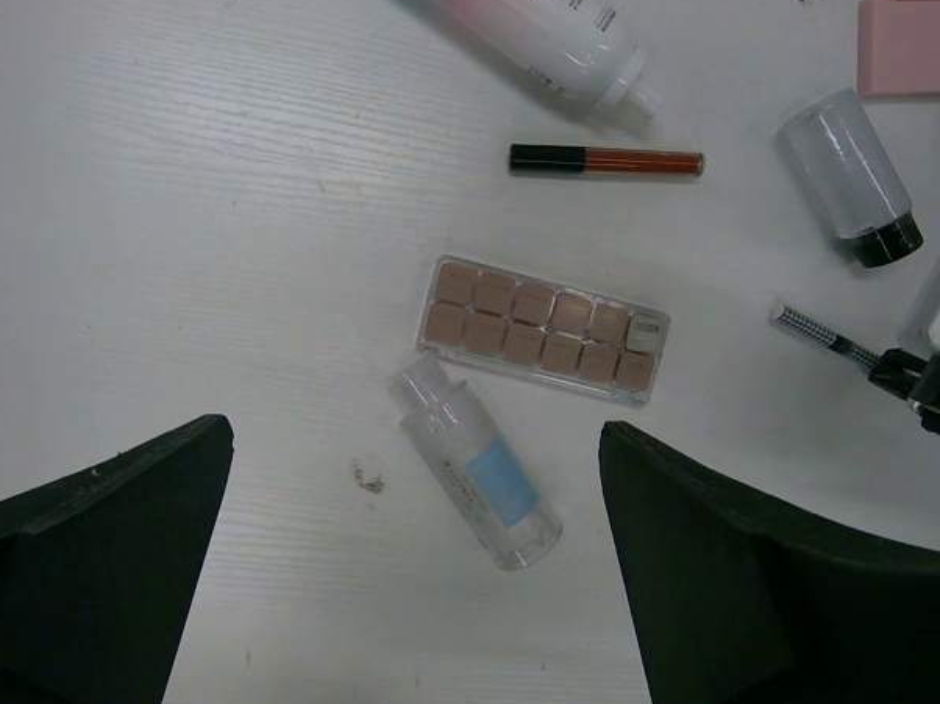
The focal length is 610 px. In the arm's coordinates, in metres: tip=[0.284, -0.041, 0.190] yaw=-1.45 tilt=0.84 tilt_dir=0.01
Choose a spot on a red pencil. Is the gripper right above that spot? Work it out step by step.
Red pencil: pixel (606, 160)
Going straight down, the gripper lands at: (385, 377)
Offset right in the image ≈ 0.113 m
Offset up in the image ≈ 0.113 m
Image right, in the arm's axes = (cos(yaw), sin(yaw)) = (cos(-1.45), sin(-1.45)) = (0.121, -0.993)
Image up, in the arm's axes = (-sin(yaw), cos(yaw)) = (0.993, 0.121)
Move = offset right × image right + offset up × image up = 0.113 × (0.121, -0.993) + 0.113 × (0.993, 0.121) = (0.126, -0.099) m
Goal = tip + move = (0.284, -0.041) + (0.126, -0.099) = (0.410, -0.140) m
Distance to move = √(0.126² + (-0.099)²) = 0.160 m
Lined up (within 0.02 m)? 0.160 ≥ 0.02, so no
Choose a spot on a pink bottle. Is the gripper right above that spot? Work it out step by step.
Pink bottle: pixel (528, 22)
Going straight down, the gripper lands at: (385, 377)
Offset right in the image ≈ 0.063 m
Offset up in the image ≈ 0.166 m
Image right, in the arm's axes = (cos(yaw), sin(yaw)) = (cos(-1.45), sin(-1.45)) = (0.121, -0.993)
Image up, in the arm's axes = (-sin(yaw), cos(yaw)) = (0.993, 0.121)
Move = offset right × image right + offset up × image up = 0.063 × (0.121, -0.993) + 0.166 × (0.993, 0.121) = (0.172, -0.042) m
Goal = tip + move = (0.284, -0.041) + (0.172, -0.042) = (0.456, -0.083) m
Distance to move = √(0.172² + (-0.042)²) = 0.177 m
Lined up (within 0.02 m)? 0.177 ≥ 0.02, so no
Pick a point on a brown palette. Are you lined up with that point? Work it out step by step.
Brown palette: pixel (544, 327)
Going straight down, the gripper lands at: (385, 377)
Offset right in the image ≈ 0.082 m
Offset up in the image ≈ 0.027 m
Image right, in the arm's axes = (cos(yaw), sin(yaw)) = (cos(-1.45), sin(-1.45)) = (0.121, -0.993)
Image up, in the arm's axes = (-sin(yaw), cos(yaw)) = (0.993, 0.121)
Move = offset right × image right + offset up × image up = 0.082 × (0.121, -0.993) + 0.027 × (0.993, 0.121) = (0.037, -0.078) m
Goal = tip + move = (0.284, -0.041) + (0.037, -0.078) = (0.321, -0.119) m
Distance to move = √(0.037² + (-0.078)²) = 0.086 m
Lined up (within 0.02 m)? 0.086 ≥ 0.02, so no
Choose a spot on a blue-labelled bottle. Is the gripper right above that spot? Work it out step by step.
Blue-labelled bottle: pixel (475, 464)
Going straight down, the gripper lands at: (385, 377)
Offset right in the image ≈ 0.042 m
Offset up in the image ≈ -0.039 m
Image right, in the arm's axes = (cos(yaw), sin(yaw)) = (cos(-1.45), sin(-1.45)) = (0.121, -0.993)
Image up, in the arm's axes = (-sin(yaw), cos(yaw)) = (0.993, 0.121)
Move = offset right × image right + offset up × image up = 0.042 × (0.121, -0.993) + (-0.039) × (0.993, 0.121) = (-0.034, -0.046) m
Goal = tip + move = (0.284, -0.041) + (-0.034, -0.046) = (0.250, -0.087) m
Distance to move = √((-0.034)² + (-0.046)²) = 0.057 m
Lined up (within 0.02 m)? 0.057 ≥ 0.02, so no
